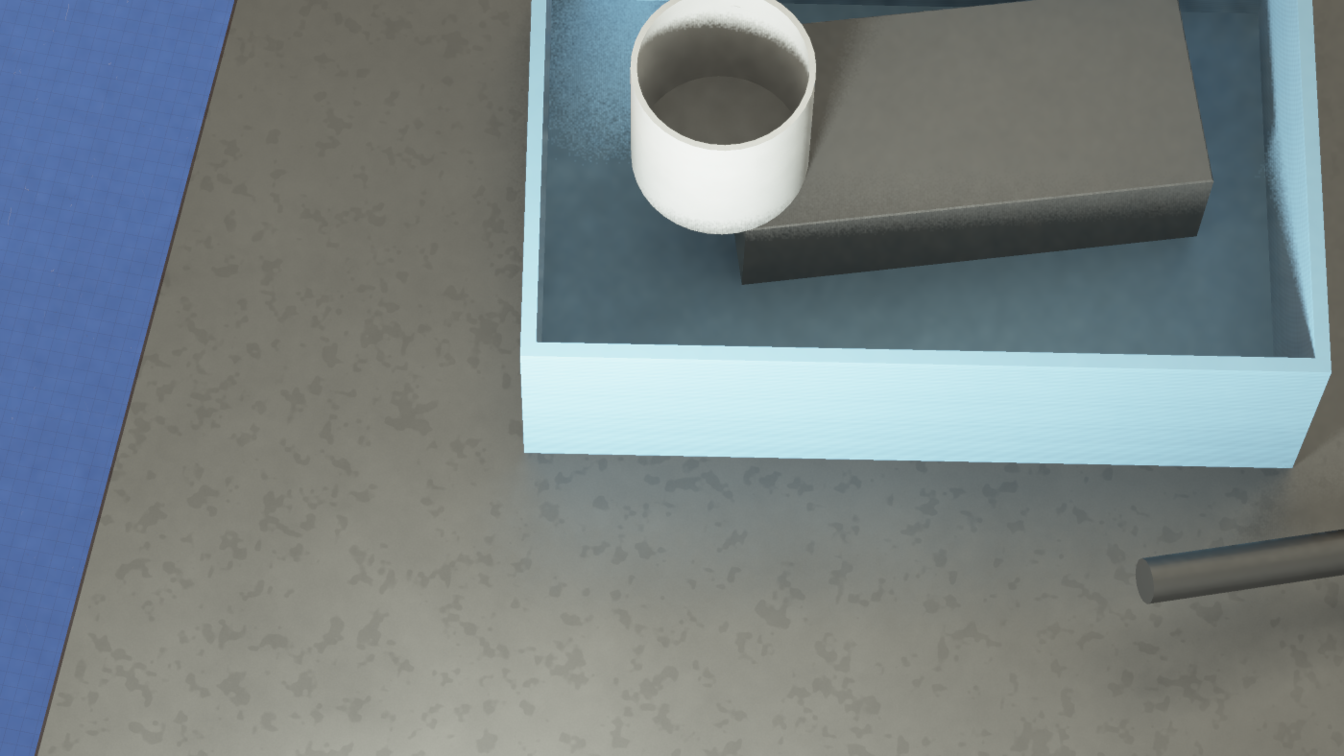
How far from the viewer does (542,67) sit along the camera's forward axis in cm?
201.5

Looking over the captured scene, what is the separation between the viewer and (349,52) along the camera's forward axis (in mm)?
2152

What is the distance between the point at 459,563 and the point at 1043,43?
389 mm

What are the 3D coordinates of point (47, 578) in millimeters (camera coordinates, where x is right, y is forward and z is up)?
(-451, 3022, -145)

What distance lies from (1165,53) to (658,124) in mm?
284

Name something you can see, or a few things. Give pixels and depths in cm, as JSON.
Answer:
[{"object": "box", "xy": [991, 138], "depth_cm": 206.2}]

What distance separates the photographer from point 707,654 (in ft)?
6.645

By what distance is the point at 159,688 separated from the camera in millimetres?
2014

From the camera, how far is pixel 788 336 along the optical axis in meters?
2.089

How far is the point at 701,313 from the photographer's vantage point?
209.4 cm

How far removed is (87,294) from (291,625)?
3.698 ft

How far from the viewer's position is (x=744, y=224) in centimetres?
203.2

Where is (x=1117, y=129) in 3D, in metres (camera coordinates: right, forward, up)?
(0.220, 2.066, 0.123)

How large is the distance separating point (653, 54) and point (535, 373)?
0.167 metres

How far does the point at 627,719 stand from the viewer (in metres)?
2.012
